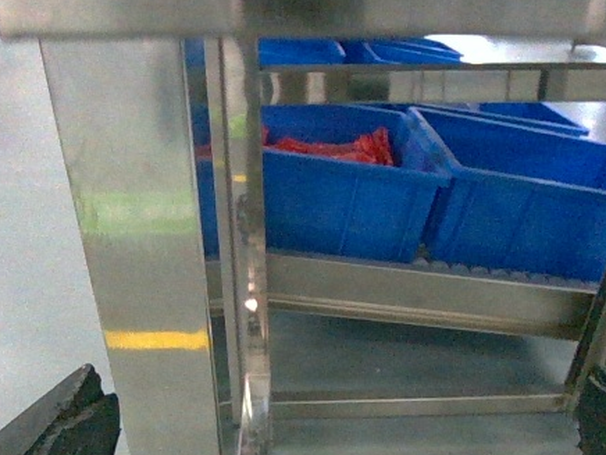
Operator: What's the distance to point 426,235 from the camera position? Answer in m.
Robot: 0.977
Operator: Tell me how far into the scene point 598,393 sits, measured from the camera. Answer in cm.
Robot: 9.4
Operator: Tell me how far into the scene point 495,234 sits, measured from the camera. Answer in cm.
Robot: 94.4
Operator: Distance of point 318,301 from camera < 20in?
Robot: no
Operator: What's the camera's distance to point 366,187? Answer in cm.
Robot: 87.9
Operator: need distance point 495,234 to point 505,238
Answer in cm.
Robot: 2.0
